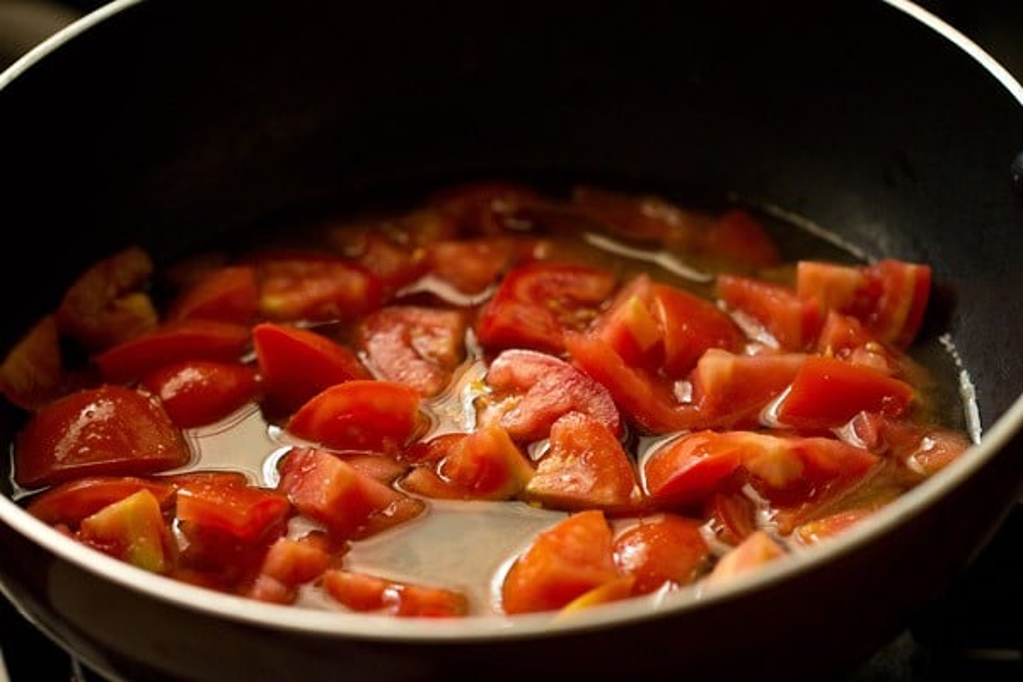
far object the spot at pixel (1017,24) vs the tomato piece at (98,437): spot at pixel (1017,24)
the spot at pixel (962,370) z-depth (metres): 0.574
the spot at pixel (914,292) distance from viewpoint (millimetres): 582
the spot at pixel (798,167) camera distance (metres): 0.628
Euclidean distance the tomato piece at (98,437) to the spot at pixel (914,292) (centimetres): 21.9
